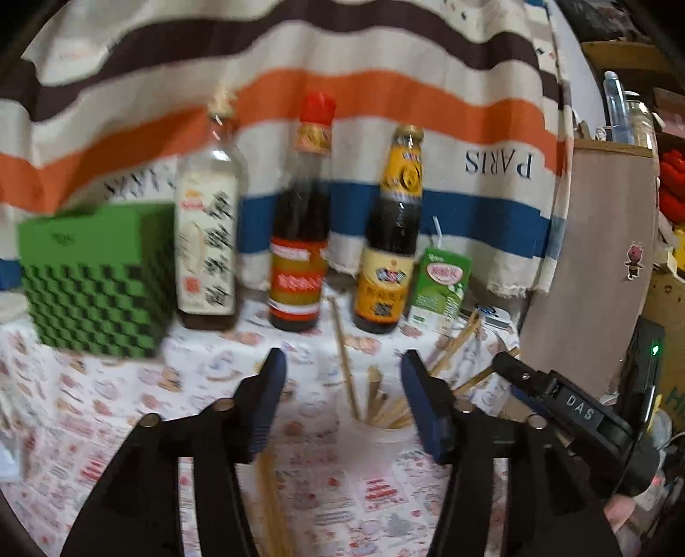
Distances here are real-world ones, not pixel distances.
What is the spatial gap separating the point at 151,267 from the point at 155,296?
2.8cm

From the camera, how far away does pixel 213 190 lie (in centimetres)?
21.0

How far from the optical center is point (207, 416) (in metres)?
0.070

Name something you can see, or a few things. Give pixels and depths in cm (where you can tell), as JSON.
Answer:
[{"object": "green drink carton", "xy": [441, 291], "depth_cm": 32.7}, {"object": "green checkered box", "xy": [99, 279]}, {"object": "cup", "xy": [377, 437], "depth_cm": 22.1}, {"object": "striped cloth", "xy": [343, 86], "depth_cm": 24.6}]

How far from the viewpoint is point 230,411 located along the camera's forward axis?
0.073 meters

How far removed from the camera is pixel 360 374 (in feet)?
0.999

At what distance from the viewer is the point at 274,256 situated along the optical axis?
268 mm

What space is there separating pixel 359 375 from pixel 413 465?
148 millimetres

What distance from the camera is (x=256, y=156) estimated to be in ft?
0.785

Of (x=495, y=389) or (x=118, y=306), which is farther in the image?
(x=495, y=389)

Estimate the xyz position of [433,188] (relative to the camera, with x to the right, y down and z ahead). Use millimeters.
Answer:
(124, -129, 318)

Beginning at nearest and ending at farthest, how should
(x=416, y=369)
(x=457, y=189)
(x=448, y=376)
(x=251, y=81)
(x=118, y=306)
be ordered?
(x=416, y=369)
(x=118, y=306)
(x=251, y=81)
(x=457, y=189)
(x=448, y=376)

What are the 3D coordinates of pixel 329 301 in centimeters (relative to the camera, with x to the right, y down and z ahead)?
(-1.6, 2.2, 37.5)

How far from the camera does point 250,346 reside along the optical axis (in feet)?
0.826

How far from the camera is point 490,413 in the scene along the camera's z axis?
1.366ft

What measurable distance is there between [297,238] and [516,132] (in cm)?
29.7

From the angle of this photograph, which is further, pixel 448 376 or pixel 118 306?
pixel 448 376

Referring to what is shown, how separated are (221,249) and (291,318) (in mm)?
106
